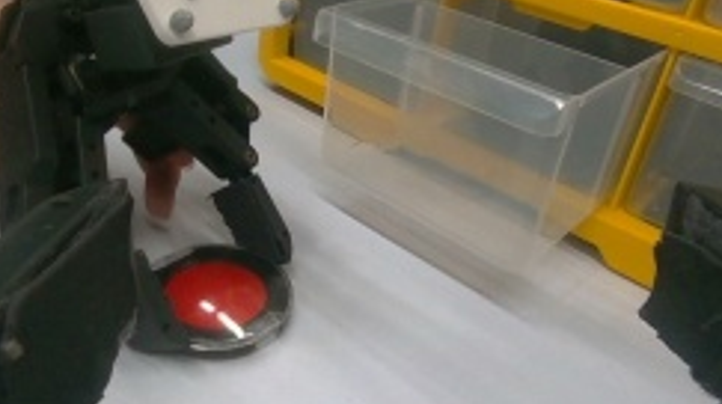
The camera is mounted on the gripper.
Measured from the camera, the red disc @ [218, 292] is 0.256 meters away.
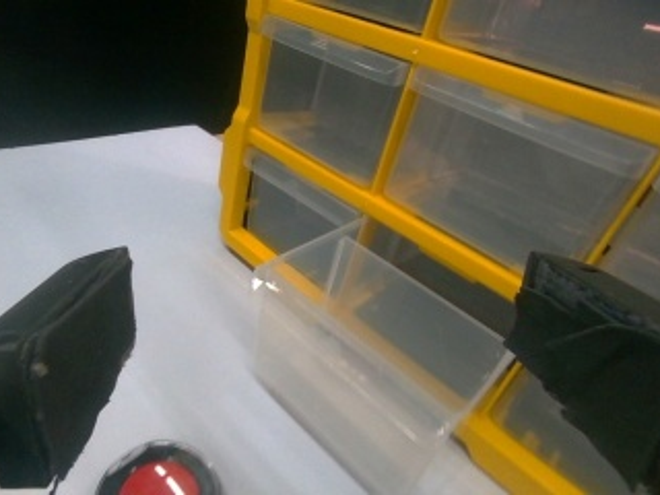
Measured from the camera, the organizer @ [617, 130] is 0.187 meters away.
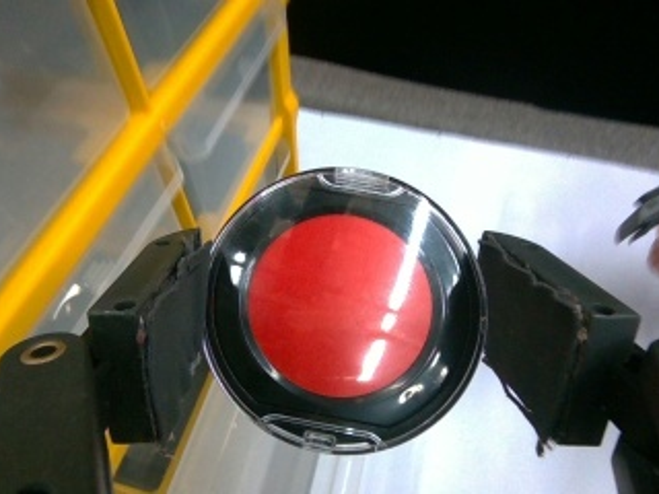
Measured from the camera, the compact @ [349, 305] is 0.087 meters away.
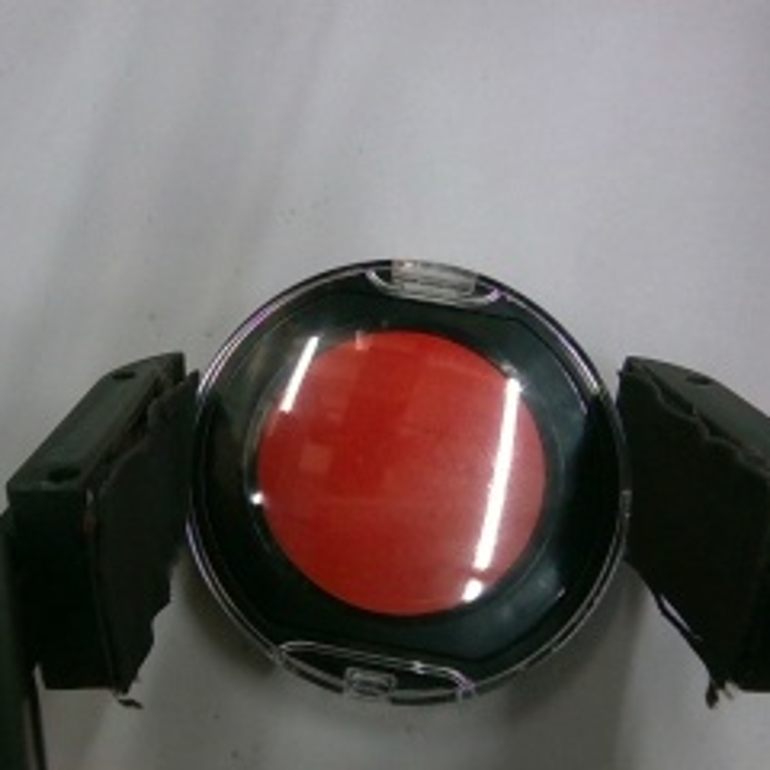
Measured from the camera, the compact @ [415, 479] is 0.085 meters away.
